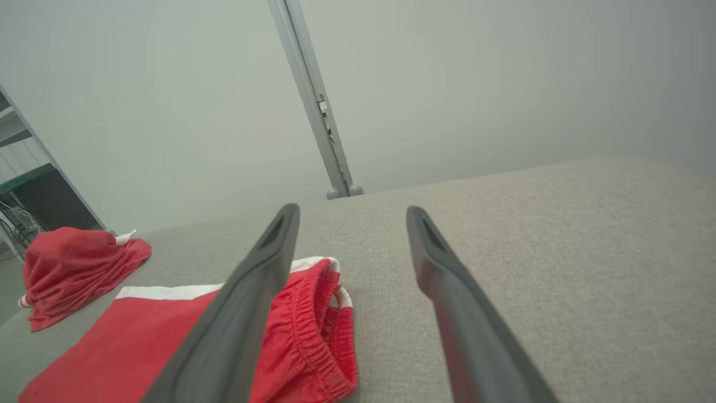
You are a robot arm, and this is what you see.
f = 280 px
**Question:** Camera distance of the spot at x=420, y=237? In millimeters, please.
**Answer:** Estimated at 89 mm.

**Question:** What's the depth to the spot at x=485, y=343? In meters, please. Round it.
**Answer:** 0.06 m.

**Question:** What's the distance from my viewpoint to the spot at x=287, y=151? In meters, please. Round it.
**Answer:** Estimated at 0.76 m.

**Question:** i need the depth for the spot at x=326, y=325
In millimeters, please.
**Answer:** 218 mm from the camera.

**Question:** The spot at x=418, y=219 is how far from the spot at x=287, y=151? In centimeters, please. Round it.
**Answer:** Close to 71 cm.

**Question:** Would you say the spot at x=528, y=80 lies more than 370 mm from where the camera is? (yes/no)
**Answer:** Yes

